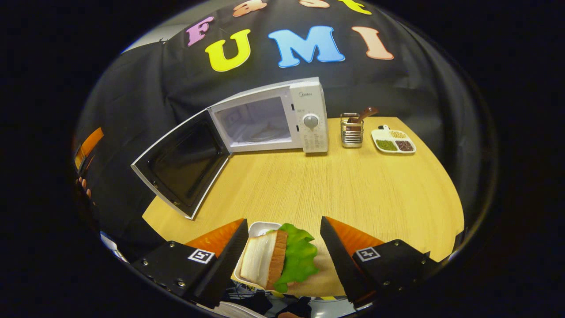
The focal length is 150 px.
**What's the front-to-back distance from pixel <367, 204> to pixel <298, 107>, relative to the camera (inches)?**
3.8in.

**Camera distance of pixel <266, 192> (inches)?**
14.1in.

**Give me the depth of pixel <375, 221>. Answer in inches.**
8.6in.

